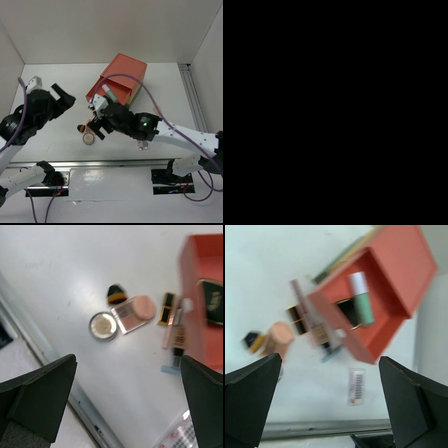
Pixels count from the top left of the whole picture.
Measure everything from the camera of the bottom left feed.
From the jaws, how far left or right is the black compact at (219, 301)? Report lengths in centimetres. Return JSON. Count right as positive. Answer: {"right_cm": 13.1}
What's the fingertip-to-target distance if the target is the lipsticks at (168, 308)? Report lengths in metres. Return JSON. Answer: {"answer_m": 0.285}
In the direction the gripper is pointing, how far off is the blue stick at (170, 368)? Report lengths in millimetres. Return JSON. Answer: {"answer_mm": 123}
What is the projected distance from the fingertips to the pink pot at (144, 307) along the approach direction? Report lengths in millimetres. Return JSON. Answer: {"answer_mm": 226}
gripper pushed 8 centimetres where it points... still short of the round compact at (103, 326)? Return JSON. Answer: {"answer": true}
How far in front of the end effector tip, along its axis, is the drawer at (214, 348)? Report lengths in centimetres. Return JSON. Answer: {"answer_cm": 8.4}
